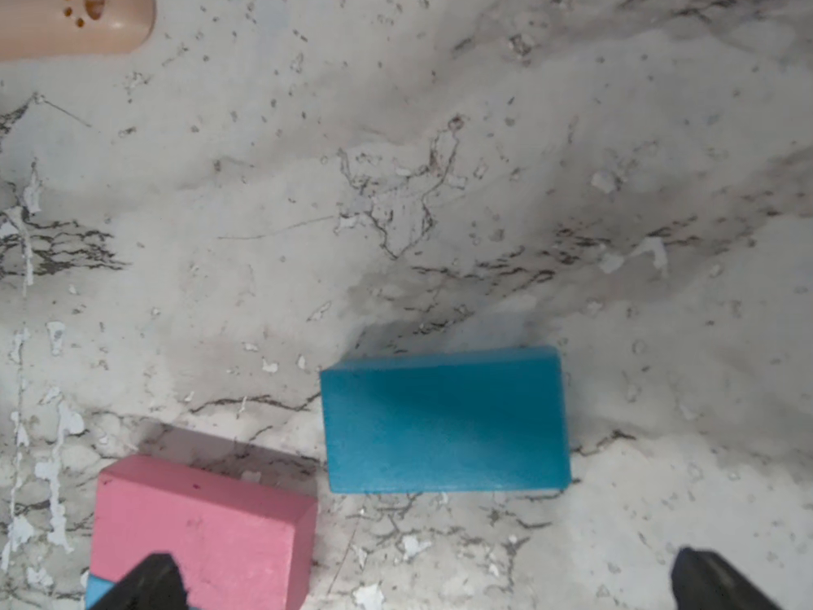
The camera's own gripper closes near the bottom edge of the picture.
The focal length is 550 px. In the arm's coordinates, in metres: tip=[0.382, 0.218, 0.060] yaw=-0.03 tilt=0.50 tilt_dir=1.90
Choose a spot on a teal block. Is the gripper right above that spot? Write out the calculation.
Teal block: pixel (443, 419)
Going straight down, the gripper lands at: (447, 506)
Offset right in the picture ≈ -0.001 m
Offset up in the picture ≈ 0.019 m
Picture right, in the arm's axes = (cos(yaw), sin(yaw)) = (cos(-0.03), sin(-0.03)) = (1.000, -0.030)
Picture up, in the arm's axes = (-sin(yaw), cos(yaw)) = (0.030, 1.000)
Move = offset right * picture right + offset up * picture up = -0.001 * (1.000, -0.030) + 0.019 * (0.030, 1.000) = (0.000, 0.019) m
Goal = tip + move = (0.382, 0.218) + (0.000, 0.019) = (0.382, 0.237) m
Length of the move = sqrt(0.000^2 + 0.019^2) = 0.019 m
Lined up (within 0.02 m)? 0.019 < 0.02, so yes
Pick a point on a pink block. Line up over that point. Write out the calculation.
Pink block: pixel (204, 537)
Going straight down, the gripper lands at: (447, 506)
Offset right in the picture ≈ -0.065 m
Offset up in the picture ≈ -0.014 m
Picture right, in the arm's axes = (cos(yaw), sin(yaw)) = (cos(-0.03), sin(-0.03)) = (1.000, -0.030)
Picture up, in the arm's axes = (-sin(yaw), cos(yaw)) = (0.030, 1.000)
Move = offset right * picture right + offset up * picture up = -0.065 * (1.000, -0.030) + (-0.014) * (0.030, 1.000) = (-0.065, -0.012) m
Goal = tip + move = (0.382, 0.218) + (-0.065, -0.012) = (0.317, 0.206) m
Length of the move = sqrt((-0.065)^2 + (-0.012)^2) = 0.066 m
Lined up before moving (within 0.02 m)? 0.066 >= 0.02, so no
